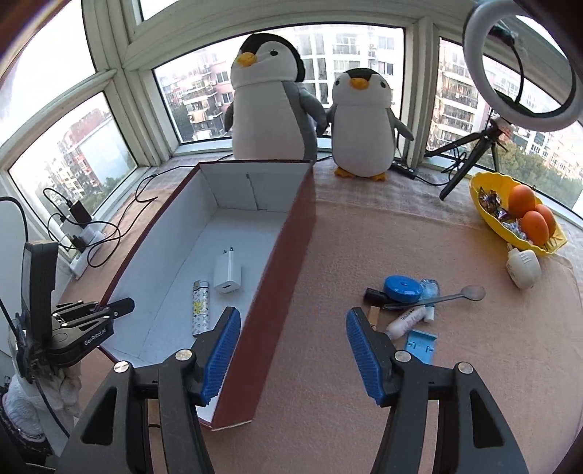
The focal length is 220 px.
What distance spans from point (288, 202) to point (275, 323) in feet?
0.65

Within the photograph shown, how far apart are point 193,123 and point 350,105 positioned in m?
0.48

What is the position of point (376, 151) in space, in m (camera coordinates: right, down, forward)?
(0.150, -0.182, 0.353)

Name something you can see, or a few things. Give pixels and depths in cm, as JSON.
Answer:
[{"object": "penguins", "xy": [270, 98], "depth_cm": 32.2}, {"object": "worktop clutter", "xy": [405, 303], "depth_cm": 23.7}]

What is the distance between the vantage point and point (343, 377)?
21.4cm

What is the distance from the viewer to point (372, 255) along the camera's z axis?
303 mm

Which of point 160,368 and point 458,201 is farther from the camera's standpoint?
point 458,201

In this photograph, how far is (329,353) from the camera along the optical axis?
0.764 ft

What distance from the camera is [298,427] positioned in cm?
18.5

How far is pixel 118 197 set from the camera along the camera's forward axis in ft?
1.62

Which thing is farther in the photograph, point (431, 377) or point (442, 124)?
point (442, 124)

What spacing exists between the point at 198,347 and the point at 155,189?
573 millimetres

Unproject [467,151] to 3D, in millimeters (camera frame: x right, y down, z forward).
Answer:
(363, -213, 325)

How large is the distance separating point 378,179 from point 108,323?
47.5cm

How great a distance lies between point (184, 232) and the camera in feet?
1.06

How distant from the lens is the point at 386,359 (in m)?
0.07

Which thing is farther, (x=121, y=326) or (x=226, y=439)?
(x=121, y=326)

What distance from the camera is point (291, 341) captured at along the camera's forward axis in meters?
0.25
